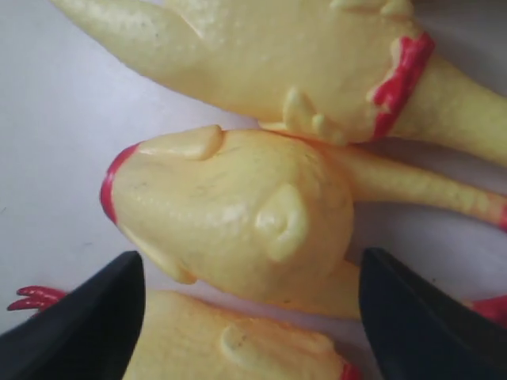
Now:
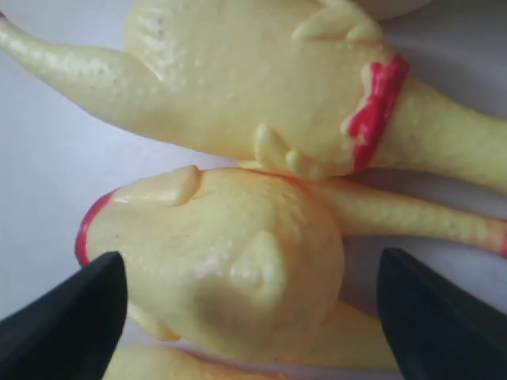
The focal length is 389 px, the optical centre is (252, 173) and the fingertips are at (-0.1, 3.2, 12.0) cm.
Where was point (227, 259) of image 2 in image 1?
[254, 206]
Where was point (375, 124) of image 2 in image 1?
[399, 95]
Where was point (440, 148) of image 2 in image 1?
[455, 123]
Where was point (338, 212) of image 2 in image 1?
[352, 177]
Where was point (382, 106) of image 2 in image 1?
[407, 78]
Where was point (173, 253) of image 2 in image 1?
[201, 200]
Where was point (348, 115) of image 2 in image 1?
[375, 84]
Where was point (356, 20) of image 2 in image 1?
out of view
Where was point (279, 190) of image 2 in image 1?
[301, 150]
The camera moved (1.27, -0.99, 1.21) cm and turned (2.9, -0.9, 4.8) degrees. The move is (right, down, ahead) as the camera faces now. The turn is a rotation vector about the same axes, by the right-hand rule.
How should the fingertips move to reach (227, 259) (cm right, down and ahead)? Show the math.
Same point in image 1: (254, 206)
Lens distortion: small
Without the rotation = (254, 206) rotated by (-2.9, 0.9, -4.8) degrees = (264, 225)
Disparity in x = 264 - 227 = 37 px
Pixels from centre = 264 - 252 = 12 px
Depth = (focal length * move right - pixels from centre * move ahead) / disparity = (389 * 1.27 - 12 * 1.21) / 37 = (494.03 - 14.52) / 37 = 479.51 / 37 = 13.0 cm
Right of the camera = (x - centre x) * depth / focal length = (227 - 252) * 13.0 / 389 = -0.8 cm
Down from the camera = (y - centre y) * depth / focal length = (259 - 173) * 13.0 / 389 = 2.9 cm
Offset = (right, down, depth) - fingertips = (-0.8, 2.9, 13.0) - (-0.1, 3.2, 12.0) = (-0.7, -0.3, 1.0) cm
Between the fingers? maybe
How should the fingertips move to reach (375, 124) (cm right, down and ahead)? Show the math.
Same point in image 1: (399, 95)
Lens distortion: small
Without the rotation = (399, 95) rotated by (-2.9, 0.9, -4.8) degrees = (398, 103)
Disparity in x = 398 - 375 = 23 px
Pixels from centre = 398 - 252 = 146 px
Depth = (focal length * move right - pixels from centre * move ahead) / disparity = (389 * 1.27 - 146 * 1.21) / 23 = (494.03 - 176.66) / 23 = 317.37 / 23 = 13.8 cm
Right of the camera = (x - centre x) * depth / focal length = (375 - 252) * 13.8 / 389 = 4.4 cm
Down from the camera = (y - centre y) * depth / focal length = (124 - 173) * 13.8 / 389 = -1.7 cm
Offset = (right, down, depth) - fingertips = (4.4, -1.7, 13.8) - (-0.1, 3.2, 12.0) = (4.5, -4.9, 1.8) cm
Between the fingers? no
